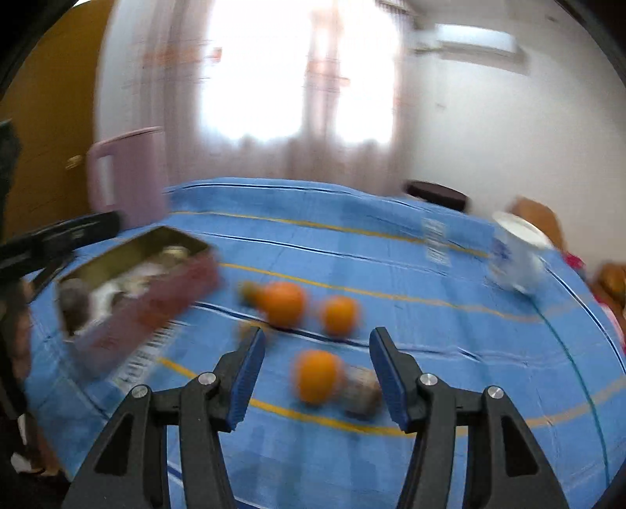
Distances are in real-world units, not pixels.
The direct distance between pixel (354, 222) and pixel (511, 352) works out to 32 centimetres.
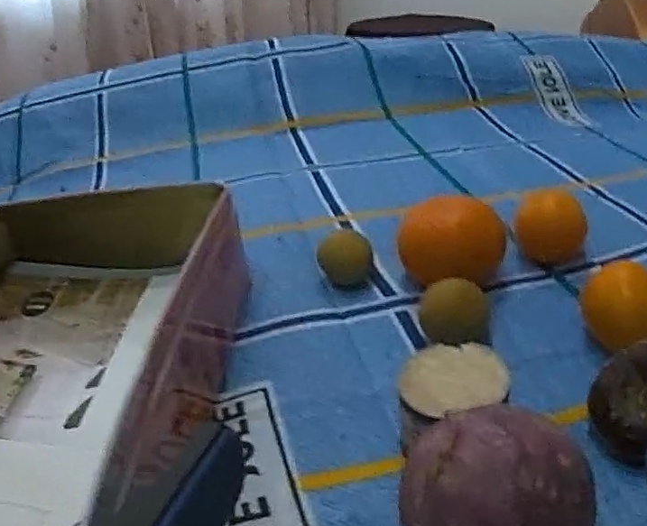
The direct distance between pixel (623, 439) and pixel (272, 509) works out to 11 centimetres.
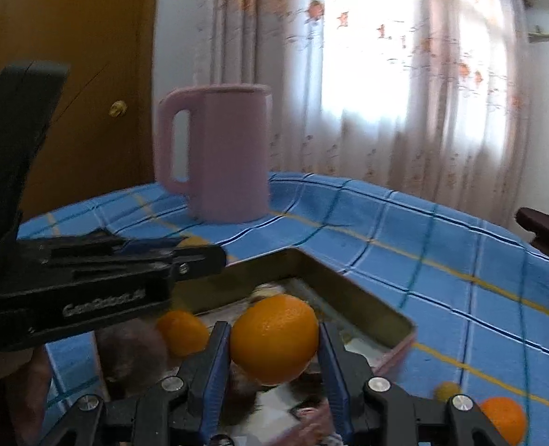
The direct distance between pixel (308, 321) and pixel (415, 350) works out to 16 centimetres.
